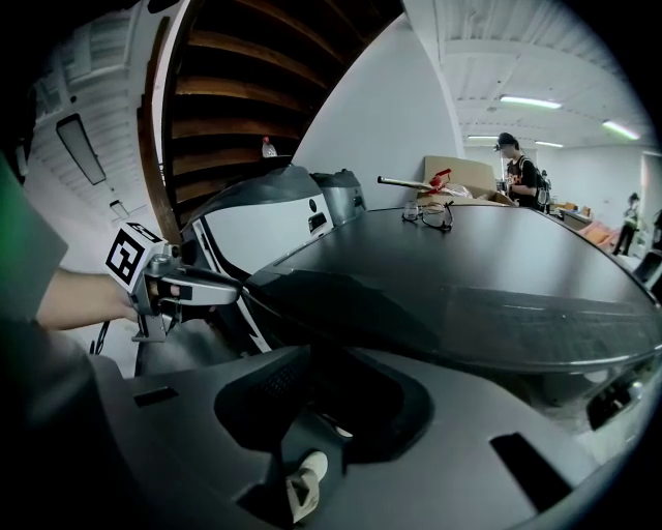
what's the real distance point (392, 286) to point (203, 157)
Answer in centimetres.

Looks like 149.1cm.

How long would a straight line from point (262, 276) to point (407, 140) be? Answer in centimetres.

They're about 150.4cm apart.

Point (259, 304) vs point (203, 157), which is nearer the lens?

Closer: point (259, 304)

